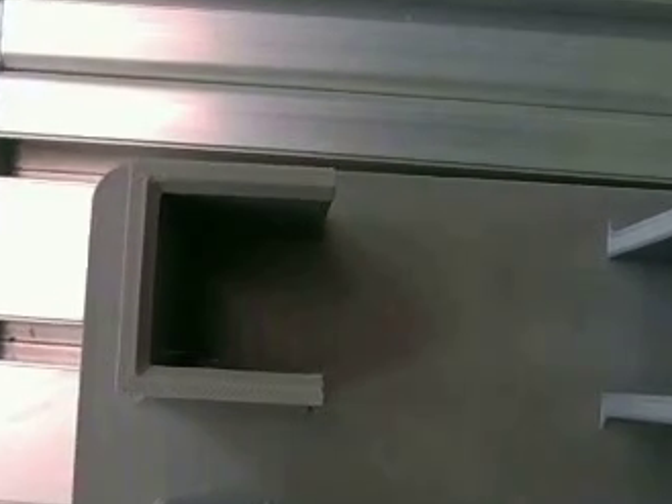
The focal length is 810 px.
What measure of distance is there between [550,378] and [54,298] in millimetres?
106

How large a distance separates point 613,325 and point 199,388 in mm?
92

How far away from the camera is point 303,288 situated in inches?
6.65

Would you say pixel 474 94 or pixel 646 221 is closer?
pixel 646 221

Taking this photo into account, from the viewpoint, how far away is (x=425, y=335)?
0.556 feet

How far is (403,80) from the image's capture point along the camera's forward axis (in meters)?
0.184

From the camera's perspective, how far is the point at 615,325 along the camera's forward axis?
0.173 m

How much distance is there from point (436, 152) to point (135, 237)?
3.08 inches

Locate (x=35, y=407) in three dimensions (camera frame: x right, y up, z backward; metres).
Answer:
(-0.064, -0.033, -0.166)

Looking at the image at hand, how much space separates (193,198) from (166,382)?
0.102ft

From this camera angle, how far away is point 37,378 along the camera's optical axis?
167 mm

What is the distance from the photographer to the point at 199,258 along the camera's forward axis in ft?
0.548

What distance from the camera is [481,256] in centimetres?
17.3

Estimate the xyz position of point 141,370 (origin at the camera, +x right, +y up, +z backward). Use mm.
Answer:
(-31, -19, -125)

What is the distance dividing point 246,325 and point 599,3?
0.104 m

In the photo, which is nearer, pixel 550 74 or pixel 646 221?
pixel 646 221

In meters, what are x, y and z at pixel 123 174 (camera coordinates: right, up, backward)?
(-0.045, 0.016, -0.169)

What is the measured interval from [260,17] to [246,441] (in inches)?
3.63

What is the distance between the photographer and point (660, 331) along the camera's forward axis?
6.84 inches

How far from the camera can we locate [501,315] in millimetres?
171
